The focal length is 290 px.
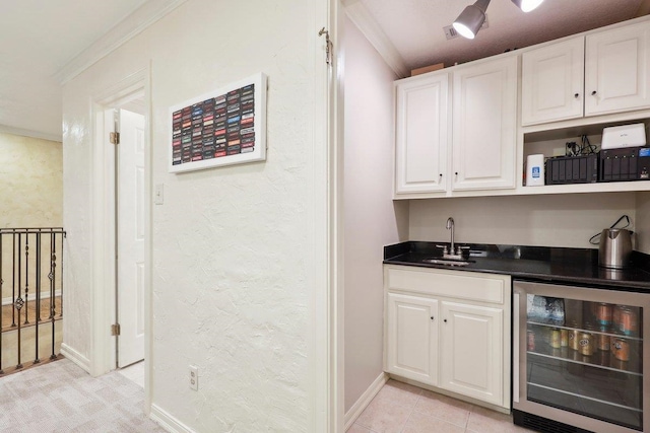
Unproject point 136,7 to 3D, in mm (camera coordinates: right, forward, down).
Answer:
(-1212, 1894, -1345)

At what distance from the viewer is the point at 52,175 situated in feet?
16.0

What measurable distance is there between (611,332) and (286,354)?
5.89ft

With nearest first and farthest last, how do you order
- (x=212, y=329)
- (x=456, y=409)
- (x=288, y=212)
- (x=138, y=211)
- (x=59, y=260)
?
1. (x=288, y=212)
2. (x=212, y=329)
3. (x=456, y=409)
4. (x=138, y=211)
5. (x=59, y=260)

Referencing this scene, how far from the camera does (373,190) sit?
7.12 ft

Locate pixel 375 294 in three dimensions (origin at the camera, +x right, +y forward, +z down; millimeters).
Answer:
(374, 2193, 583)

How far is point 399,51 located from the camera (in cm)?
239

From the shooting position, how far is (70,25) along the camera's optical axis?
6.78ft

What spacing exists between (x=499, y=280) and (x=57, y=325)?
4.88 meters

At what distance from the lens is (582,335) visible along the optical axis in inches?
69.6

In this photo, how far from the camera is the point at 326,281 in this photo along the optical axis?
120cm

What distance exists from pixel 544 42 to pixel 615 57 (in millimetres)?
532

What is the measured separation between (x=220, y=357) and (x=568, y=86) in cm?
265

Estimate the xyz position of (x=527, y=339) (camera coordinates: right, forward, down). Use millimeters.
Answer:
(1255, 1824, 761)

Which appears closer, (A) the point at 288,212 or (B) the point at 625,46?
(A) the point at 288,212

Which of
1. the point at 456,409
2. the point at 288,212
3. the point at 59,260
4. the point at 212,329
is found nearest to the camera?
the point at 288,212

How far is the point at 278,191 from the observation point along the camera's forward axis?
1.35m

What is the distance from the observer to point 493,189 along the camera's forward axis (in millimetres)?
2168

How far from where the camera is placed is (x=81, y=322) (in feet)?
8.42

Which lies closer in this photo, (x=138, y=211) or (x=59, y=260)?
(x=138, y=211)

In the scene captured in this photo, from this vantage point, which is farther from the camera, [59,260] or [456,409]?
[59,260]

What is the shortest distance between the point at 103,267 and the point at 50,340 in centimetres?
212

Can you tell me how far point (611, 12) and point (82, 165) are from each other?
4088mm
